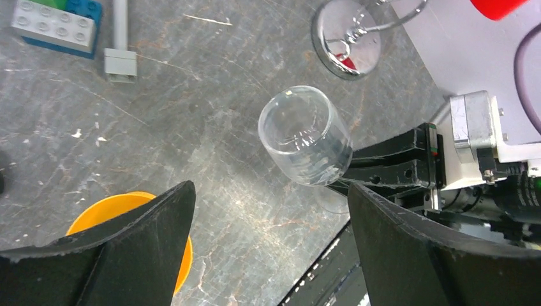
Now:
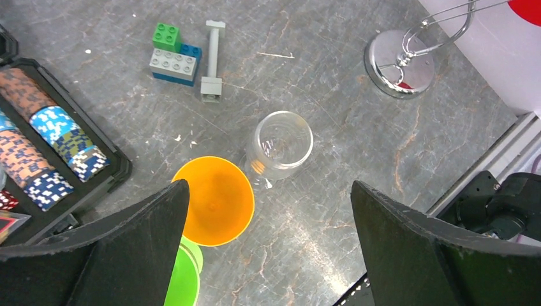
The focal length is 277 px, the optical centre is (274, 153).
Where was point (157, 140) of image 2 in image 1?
[43, 138]
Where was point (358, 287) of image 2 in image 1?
[302, 283]
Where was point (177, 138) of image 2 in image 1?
[76, 134]
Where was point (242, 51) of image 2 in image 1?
[162, 12]
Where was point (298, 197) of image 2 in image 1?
[239, 197]
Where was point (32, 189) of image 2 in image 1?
out of view
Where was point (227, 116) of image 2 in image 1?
[146, 101]
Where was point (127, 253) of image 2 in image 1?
on the gripper
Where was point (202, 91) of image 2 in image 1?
[108, 69]
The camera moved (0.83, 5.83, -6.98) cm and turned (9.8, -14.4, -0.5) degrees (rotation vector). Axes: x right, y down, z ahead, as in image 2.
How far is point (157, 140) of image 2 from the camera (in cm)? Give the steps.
In image 1: (43, 138)
Lens distortion: small
With the camera's turn undone = (43, 138) rotated by (-9.8, 14.4, 0.5) degrees = (142, 183)
Shift in y = 183 - 140 = 43 px
Pixels from centre = 183 - 153 = 30 px
Depth = (focal length * move down - pixels from centre * move ahead) / shift = (277 * 5.83 - 30 * (-6.98)) / 43 = (1614.91 - (-209.4)) / 43 = 1824.31 / 43 = 42.4 cm
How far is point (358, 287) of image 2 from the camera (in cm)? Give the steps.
In image 1: (302, 283)
Lens distortion: small
With the camera's turn undone = (302, 283) rotated by (-9.8, 14.4, 0.5) degrees = (382, 358)
Shift in y = 358 - 287 = 71 px
Pixels from centre = 358 - 153 = 205 px
Depth = (focal length * move down - pixels from centre * move ahead) / shift = (277 * 5.83 - 205 * (-6.98)) / 71 = (1614.91 - (-1430.9)) / 71 = 3045.81 / 71 = 42.9 cm
